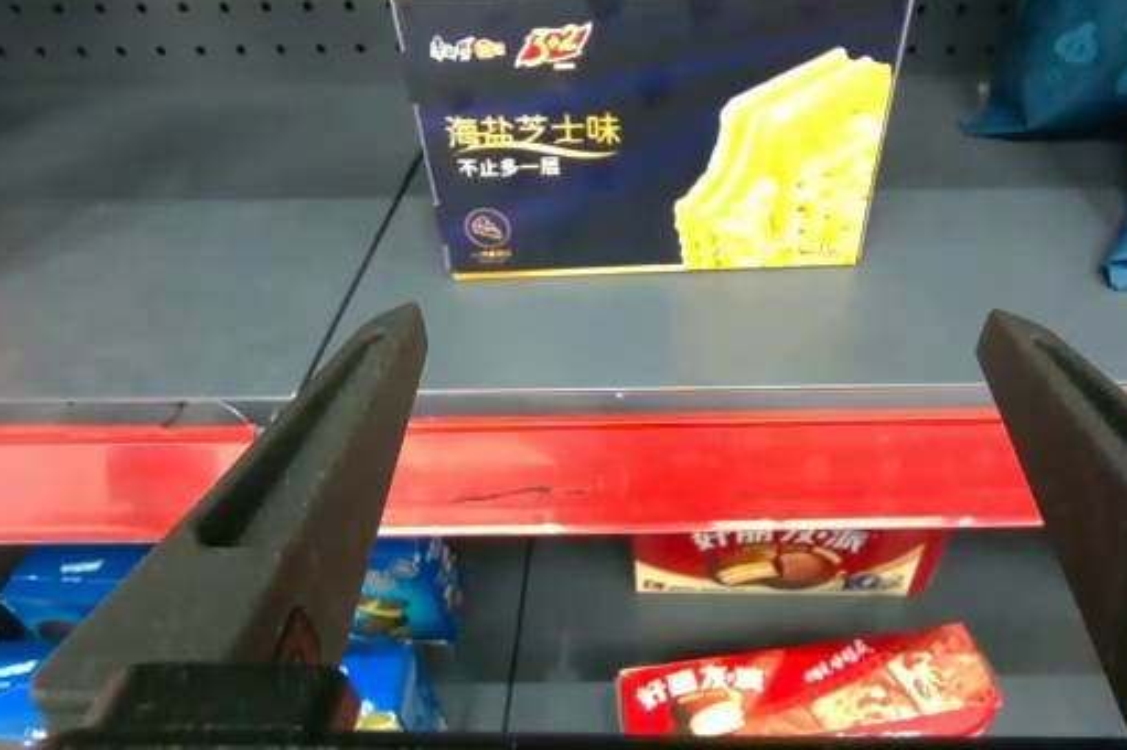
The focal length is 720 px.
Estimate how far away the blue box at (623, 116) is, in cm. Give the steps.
Physical size ≈ 15.7 cm
Edge pixels: (417, 124), (889, 107)
Size in pixels = √((889 - 417)² + (124 - 107)²) = 472 px
Distance = focal length × physical size / size in pixels = 720 × 15.7 / 472 = 23.9 cm
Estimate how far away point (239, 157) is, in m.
0.358
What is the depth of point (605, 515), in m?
0.239
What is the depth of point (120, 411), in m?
0.230
